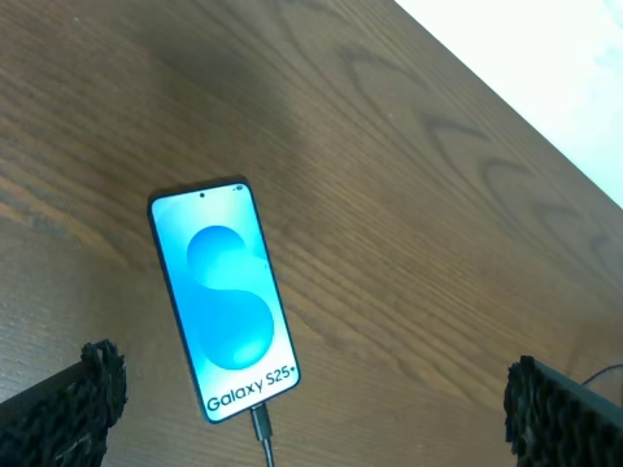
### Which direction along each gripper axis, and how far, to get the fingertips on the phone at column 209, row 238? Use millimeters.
73 mm to the left / 59 mm down / 190 mm forward

